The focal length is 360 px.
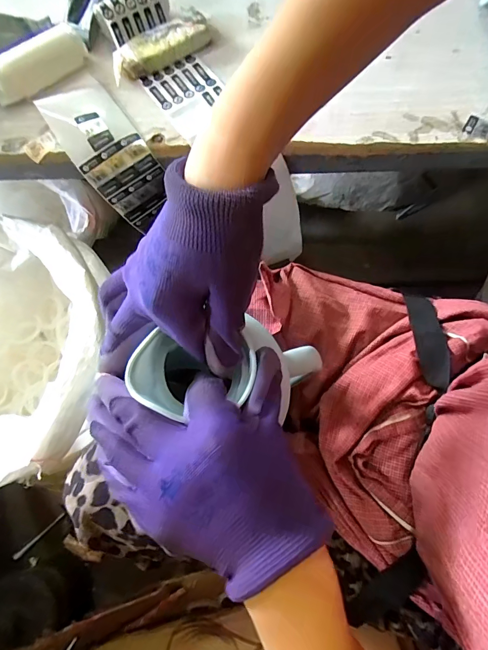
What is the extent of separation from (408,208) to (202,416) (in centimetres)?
112.0

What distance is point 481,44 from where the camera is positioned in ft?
1.709

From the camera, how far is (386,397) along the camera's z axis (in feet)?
1.297

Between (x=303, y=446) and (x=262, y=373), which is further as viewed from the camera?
(x=303, y=446)

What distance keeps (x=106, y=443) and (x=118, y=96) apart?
51.5 cm

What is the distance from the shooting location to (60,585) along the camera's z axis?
675 millimetres

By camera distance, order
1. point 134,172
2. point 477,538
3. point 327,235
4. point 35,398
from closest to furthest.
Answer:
point 477,538
point 134,172
point 35,398
point 327,235

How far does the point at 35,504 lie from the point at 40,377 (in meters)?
0.358

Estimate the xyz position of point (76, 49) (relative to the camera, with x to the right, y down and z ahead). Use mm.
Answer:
(-249, -409, 532)

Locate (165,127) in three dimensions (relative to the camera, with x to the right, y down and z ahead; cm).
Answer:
(-11.0, -27.6, 50.1)

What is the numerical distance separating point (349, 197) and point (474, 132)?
1.887 ft

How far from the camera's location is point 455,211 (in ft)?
3.533

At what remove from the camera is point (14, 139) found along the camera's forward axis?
50.3cm

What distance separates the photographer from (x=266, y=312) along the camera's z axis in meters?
0.447

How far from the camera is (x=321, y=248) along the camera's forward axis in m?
0.977

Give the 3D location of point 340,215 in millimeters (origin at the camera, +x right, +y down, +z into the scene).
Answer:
(304, -346, 1132)

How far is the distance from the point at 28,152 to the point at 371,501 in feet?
2.036

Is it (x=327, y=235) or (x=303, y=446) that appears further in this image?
(x=327, y=235)

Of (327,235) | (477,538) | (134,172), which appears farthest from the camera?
(327,235)

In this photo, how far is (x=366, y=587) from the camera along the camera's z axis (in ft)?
1.293

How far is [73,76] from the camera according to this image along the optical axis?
1.757ft

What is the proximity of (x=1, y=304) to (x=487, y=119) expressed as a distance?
32.52 inches

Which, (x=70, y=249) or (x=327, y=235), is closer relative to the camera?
(x=70, y=249)
